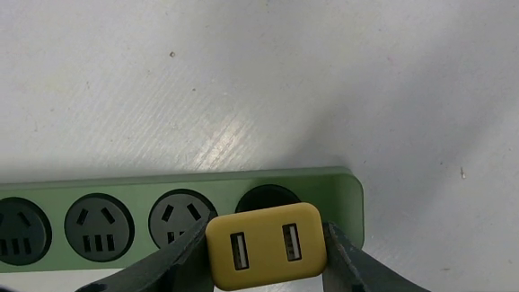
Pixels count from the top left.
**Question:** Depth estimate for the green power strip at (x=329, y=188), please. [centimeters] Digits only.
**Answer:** 17.7

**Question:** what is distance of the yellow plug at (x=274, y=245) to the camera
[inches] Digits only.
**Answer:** 4.7

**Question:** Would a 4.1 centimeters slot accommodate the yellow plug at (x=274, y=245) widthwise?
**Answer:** yes

